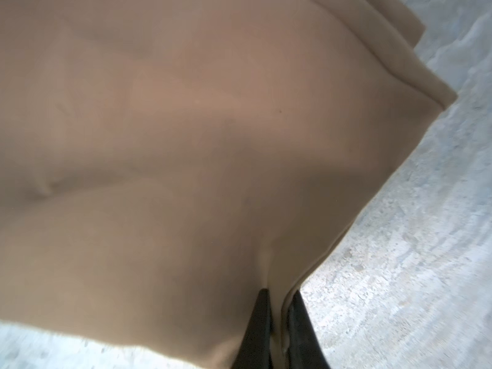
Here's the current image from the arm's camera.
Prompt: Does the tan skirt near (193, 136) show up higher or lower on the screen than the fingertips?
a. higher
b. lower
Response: a

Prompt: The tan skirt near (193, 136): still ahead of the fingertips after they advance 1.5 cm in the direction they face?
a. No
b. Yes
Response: b

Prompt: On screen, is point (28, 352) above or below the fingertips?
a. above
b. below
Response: b

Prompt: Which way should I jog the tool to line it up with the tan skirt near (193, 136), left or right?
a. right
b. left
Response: b

